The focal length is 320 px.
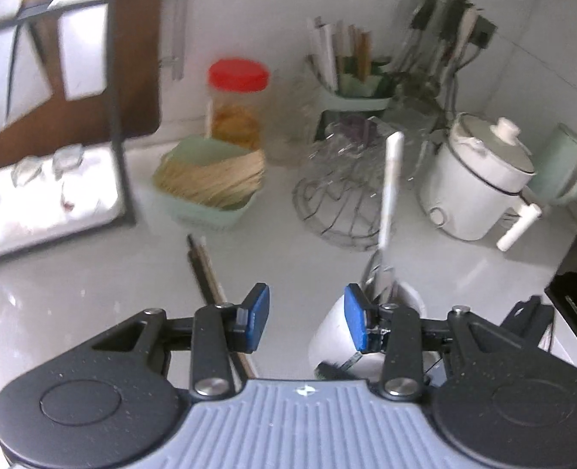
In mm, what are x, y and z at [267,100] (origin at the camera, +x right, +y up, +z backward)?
(-36, 210, -476)

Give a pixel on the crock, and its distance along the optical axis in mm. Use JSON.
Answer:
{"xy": [332, 340], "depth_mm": 292}

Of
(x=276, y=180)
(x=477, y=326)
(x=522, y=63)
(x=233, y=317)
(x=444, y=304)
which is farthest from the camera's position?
(x=522, y=63)

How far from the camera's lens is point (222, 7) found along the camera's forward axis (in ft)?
1.268

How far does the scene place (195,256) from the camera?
0.404m

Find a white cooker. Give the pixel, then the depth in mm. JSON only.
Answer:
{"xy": [476, 187], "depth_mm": 457}

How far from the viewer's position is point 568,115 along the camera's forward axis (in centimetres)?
70.2

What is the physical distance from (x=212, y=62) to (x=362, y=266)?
396 millimetres

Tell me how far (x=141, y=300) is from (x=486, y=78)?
113.7cm

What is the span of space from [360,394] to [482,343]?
4.6cm

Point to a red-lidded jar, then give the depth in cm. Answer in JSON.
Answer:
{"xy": [237, 105], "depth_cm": 44.5}

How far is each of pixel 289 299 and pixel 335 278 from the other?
2.98 inches

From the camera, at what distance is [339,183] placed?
1.843 feet

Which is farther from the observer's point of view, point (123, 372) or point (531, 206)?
point (531, 206)

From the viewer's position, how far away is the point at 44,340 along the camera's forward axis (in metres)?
0.278

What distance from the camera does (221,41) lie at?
0.433 m

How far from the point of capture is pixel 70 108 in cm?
32.8

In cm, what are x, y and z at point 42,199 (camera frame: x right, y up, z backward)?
(-35.0, 4.3, -35.5)

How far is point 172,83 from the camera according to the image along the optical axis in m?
0.457

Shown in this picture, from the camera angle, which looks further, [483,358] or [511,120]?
[511,120]
